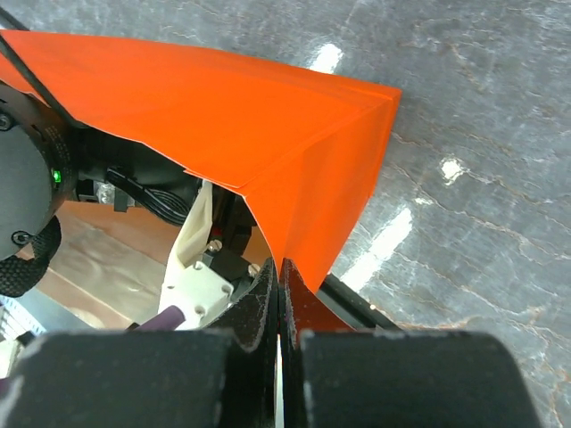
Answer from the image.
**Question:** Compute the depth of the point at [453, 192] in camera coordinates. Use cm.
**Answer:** 33.8 cm.

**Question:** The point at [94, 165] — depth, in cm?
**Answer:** 16.9 cm.

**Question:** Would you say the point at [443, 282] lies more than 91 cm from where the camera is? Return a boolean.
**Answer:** False

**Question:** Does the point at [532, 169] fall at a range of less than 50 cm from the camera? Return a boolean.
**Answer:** True

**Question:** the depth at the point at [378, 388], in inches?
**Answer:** 1.2 in.

